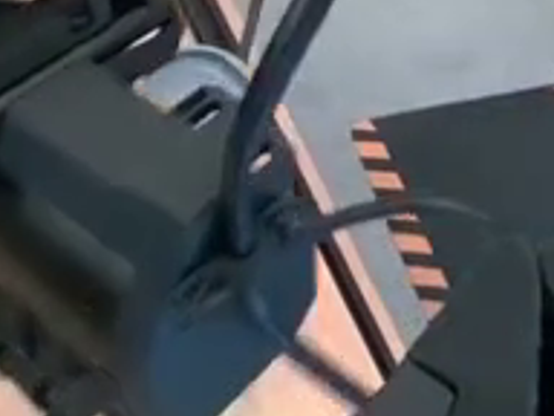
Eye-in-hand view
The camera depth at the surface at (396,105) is 1.77 m.
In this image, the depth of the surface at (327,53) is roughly 1.80 m.
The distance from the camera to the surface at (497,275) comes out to 0.09 m.
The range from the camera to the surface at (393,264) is 1.58 m.
